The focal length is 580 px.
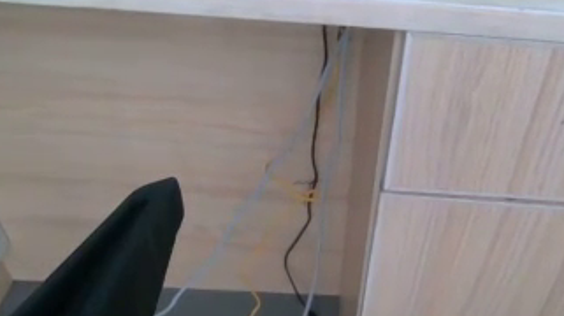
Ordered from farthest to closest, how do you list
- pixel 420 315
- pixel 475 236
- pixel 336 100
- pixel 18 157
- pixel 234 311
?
pixel 234 311 > pixel 18 157 > pixel 336 100 > pixel 420 315 > pixel 475 236

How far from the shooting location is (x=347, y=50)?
87.5cm

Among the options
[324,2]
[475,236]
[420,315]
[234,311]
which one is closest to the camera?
[324,2]

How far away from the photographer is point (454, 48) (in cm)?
33.8

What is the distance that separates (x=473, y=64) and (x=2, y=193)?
1067mm

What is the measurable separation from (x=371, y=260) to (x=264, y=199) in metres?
0.631

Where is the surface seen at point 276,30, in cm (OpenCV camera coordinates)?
(-0.4, -18.2, 88.2)

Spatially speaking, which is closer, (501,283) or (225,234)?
(501,283)

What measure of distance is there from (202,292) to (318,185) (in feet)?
1.344

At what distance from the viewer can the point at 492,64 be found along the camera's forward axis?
0.341m

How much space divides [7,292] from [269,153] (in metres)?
0.700

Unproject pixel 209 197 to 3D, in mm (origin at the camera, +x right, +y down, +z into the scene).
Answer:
(-131, 79, 1120)

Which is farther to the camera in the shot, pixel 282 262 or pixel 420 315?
pixel 282 262

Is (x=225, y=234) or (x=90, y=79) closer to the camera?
(x=90, y=79)

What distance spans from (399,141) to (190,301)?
0.978m

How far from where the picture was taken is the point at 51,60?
0.971 meters

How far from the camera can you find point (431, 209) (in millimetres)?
432

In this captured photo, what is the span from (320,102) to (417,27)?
1.986ft

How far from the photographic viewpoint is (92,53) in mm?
952

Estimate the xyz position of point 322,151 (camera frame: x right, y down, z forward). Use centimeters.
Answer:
(7.2, -0.7, 100.6)

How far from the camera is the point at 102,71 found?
3.177 ft

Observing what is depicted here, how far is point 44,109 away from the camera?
1035mm

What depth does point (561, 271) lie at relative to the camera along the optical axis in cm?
47.1
